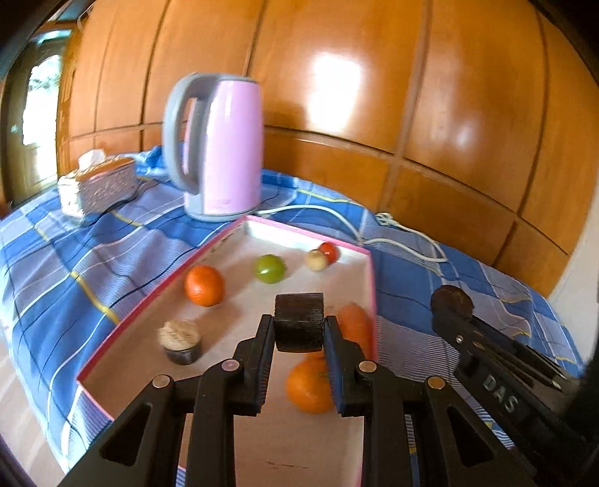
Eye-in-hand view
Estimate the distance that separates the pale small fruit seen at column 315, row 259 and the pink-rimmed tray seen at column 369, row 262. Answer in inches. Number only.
2.7
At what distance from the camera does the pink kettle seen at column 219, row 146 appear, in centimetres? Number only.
29.2
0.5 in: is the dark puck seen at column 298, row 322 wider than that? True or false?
true
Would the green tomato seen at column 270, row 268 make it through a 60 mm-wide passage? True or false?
true
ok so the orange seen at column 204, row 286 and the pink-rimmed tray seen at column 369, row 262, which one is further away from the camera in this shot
pink-rimmed tray
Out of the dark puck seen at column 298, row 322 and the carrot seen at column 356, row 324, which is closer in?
dark puck
